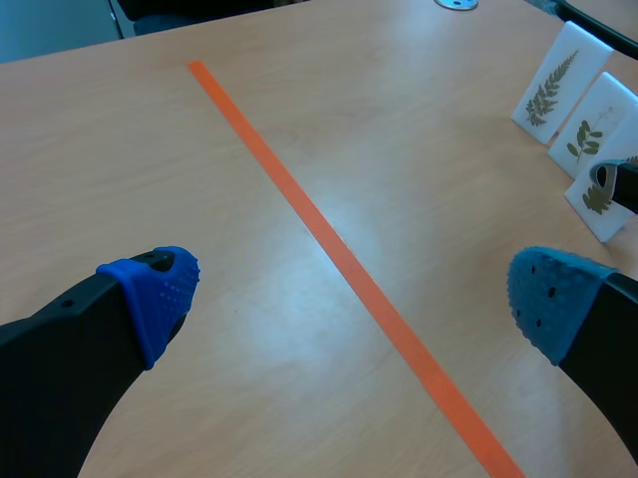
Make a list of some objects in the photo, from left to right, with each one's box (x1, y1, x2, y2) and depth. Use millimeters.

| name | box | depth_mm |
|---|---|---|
| orange tape strip | [188, 62, 524, 478] | 254 |
| white tile with leaf | [512, 22, 613, 143] | 375 |
| white tile with leaf | [549, 72, 638, 178] | 354 |
| white tile with leaf | [565, 105, 638, 242] | 359 |

